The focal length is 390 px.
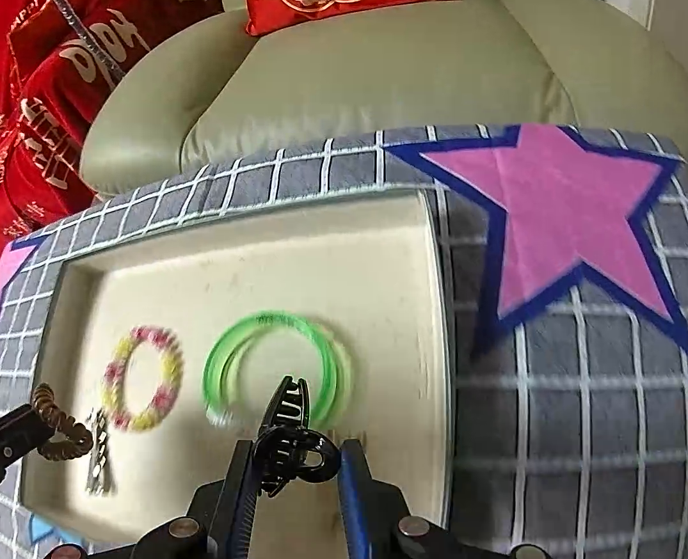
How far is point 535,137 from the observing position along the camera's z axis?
261 mm

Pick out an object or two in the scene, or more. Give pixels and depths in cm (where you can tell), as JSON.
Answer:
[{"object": "hair tie", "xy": [63, 430]}, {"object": "grey checked cloth", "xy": [594, 430], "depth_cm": 16.8}, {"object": "metal hair clip", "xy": [98, 462], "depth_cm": 21.6}, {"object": "pink star", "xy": [562, 219], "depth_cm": 22.7}]

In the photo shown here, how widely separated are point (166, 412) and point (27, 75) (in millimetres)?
919

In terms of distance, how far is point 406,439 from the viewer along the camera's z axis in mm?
188

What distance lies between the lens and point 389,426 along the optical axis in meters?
0.19

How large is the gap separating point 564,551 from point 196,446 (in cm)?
22.0

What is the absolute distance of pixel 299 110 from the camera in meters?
0.48

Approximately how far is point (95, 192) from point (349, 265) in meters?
0.56

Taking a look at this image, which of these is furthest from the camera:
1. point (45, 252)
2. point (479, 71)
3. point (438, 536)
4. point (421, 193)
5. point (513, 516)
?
point (479, 71)

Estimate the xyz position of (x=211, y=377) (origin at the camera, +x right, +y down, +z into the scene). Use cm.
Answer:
(-7.7, 5.6, 21.5)

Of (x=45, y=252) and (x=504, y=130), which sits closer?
(x=504, y=130)

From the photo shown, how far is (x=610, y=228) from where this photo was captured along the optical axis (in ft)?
0.71

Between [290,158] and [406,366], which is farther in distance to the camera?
[290,158]

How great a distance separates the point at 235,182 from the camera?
305 millimetres

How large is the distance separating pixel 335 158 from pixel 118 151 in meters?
0.44

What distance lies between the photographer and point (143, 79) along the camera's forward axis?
58.4 centimetres

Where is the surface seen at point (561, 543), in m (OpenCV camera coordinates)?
(0.118, 0.125, 0.144)

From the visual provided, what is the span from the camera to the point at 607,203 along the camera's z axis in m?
0.23
